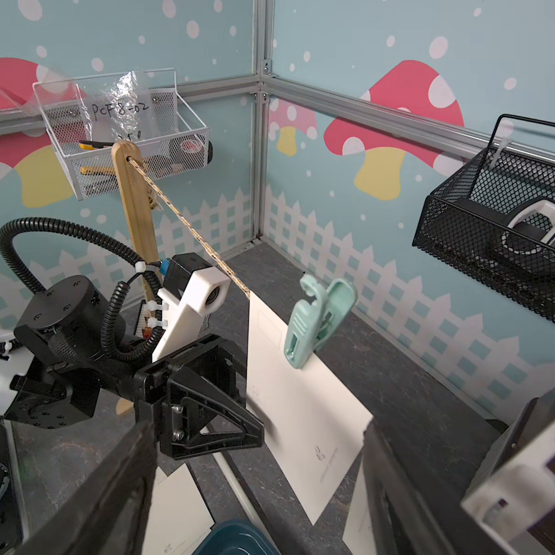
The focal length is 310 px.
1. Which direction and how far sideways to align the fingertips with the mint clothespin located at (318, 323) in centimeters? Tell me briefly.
Best guess: 2.9 cm to the right.
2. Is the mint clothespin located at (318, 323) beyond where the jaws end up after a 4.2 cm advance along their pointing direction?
Yes
